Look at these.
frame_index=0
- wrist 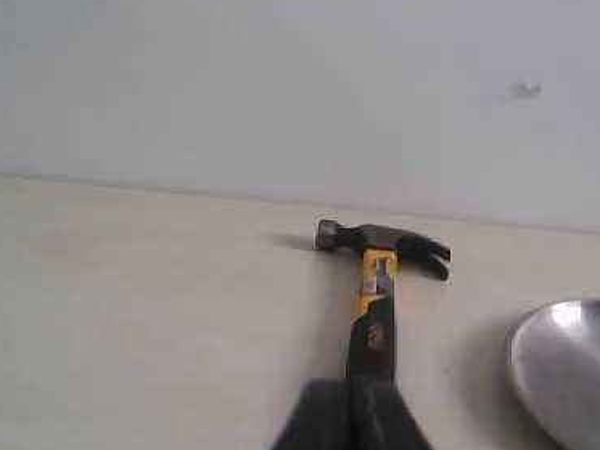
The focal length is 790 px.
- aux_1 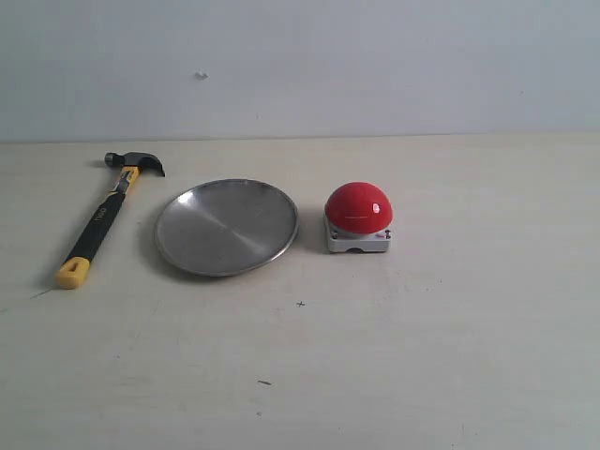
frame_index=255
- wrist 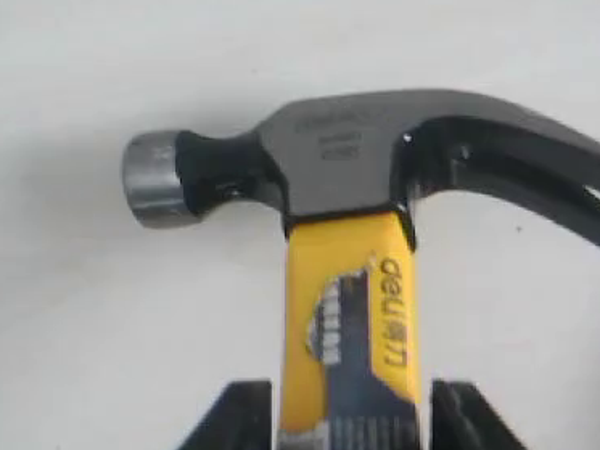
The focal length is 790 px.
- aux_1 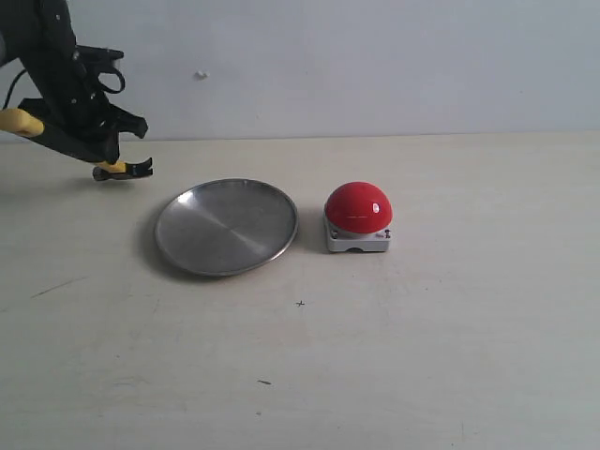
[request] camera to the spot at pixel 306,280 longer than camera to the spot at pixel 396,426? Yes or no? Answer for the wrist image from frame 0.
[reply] yes
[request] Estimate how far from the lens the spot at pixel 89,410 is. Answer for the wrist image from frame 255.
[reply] Somewhere near 0.216m.
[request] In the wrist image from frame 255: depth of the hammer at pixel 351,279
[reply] Close to 0.109m.
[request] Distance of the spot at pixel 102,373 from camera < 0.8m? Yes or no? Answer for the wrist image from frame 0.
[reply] yes
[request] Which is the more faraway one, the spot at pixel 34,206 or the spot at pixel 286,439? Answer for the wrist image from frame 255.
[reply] The spot at pixel 34,206 is the more distant one.
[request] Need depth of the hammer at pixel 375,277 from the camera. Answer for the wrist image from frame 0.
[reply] It's 0.555m away.
